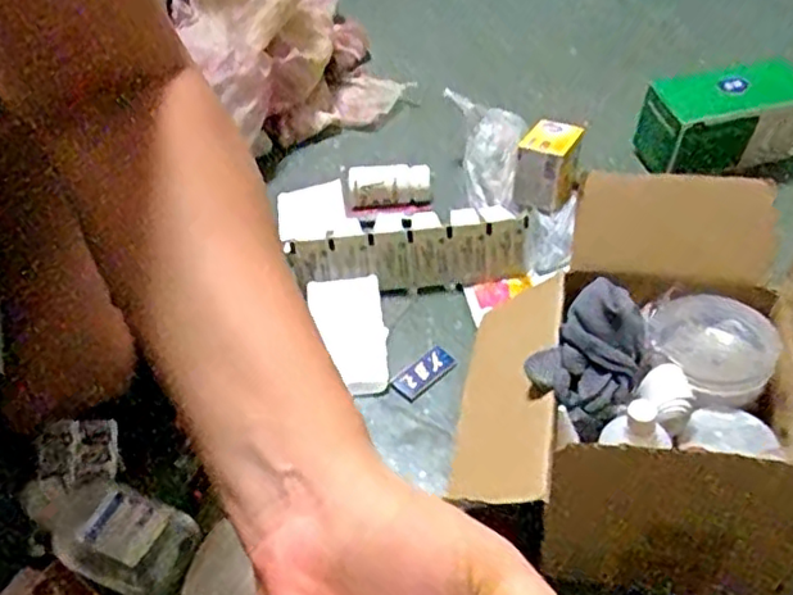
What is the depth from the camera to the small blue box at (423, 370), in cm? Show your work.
Edges: (398, 393), (448, 352)
Physical size parallel to the image plane: about 5.3 cm
Size in pixels = sqrt((448 - 398)^2 + (393 - 352)^2) = 65 px
Focal length: about 770 px
Distance from the camera = focal length * physical size / size in pixels = 770 * 5.3 / 65 = 62.8 cm
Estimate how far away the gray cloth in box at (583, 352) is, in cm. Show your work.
Edges: (637, 304), (557, 403)
Physical size parallel to the image plane: about 8.5 cm
Size in pixels = sqrt((637 - 557)^2 + (403 - 304)^2) = 127 px
Distance from the camera = focal length * physical size / size in pixels = 770 * 8.5 / 127 = 51.5 cm
